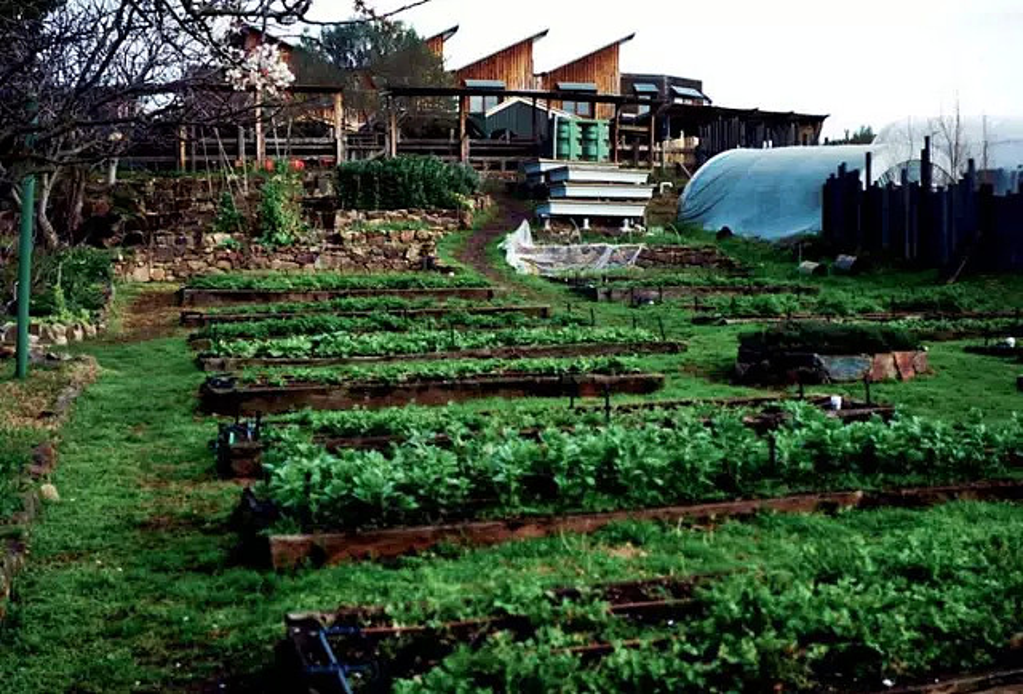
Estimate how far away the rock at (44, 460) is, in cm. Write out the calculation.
Edges: (49, 442), (36, 478)
Actual span ~ 26.1 cm
Span in pixels = sqrt((49 - 36)**2 + (478 - 442)**2) = 38 px
Focal length ~ 1140 px
Distance from the camera = focal length * actual span / span in pixels = 1140 * 26.1 / 38 = 783.0 cm
